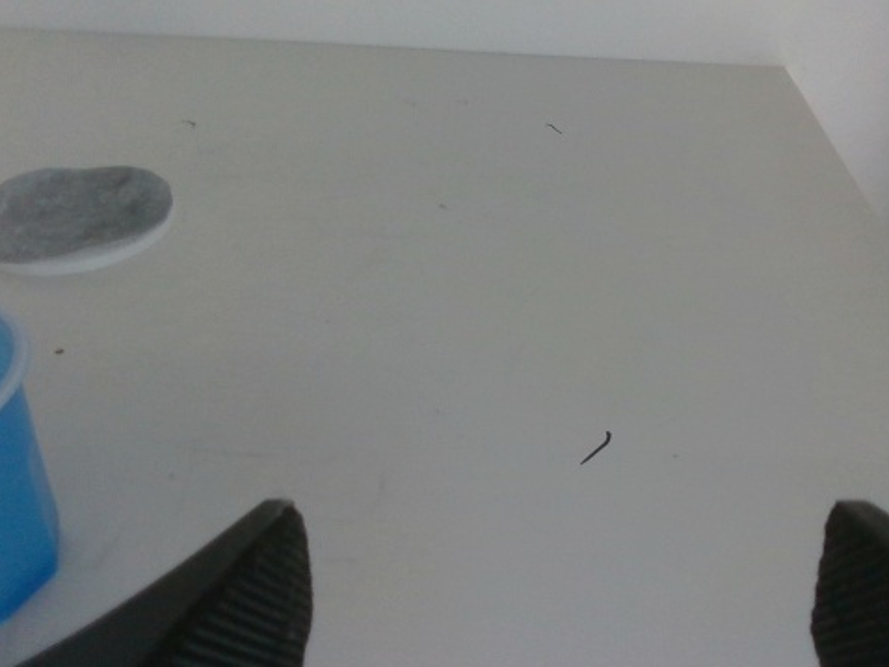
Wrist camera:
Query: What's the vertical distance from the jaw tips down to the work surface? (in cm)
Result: 11.3 centimetres
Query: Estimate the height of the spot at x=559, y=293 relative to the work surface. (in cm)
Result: 0.0 centimetres
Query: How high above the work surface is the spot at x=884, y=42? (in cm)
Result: 2.1 centimetres
